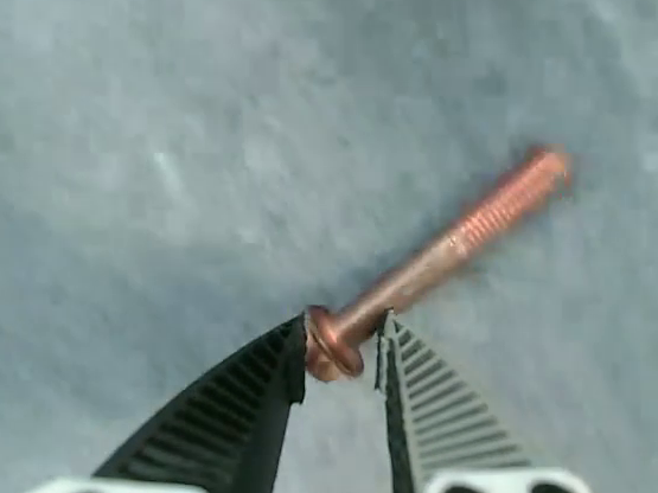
The range offset of the copper bolt at 455,241 beyond the surface at 434,410 is 2.8 cm.
The surface at 197,439 is at a depth of 9.0 cm.
The surface at 313,168 and the copper bolt at 455,241 sit about 3.7 cm from each other.
Measured from the camera, the surface at 545,298 is 13.0 cm away.
The image puts the surface at 617,40 at a depth of 10.8 cm.
From the lens, the surface at 313,168 is about 12.3 cm away.
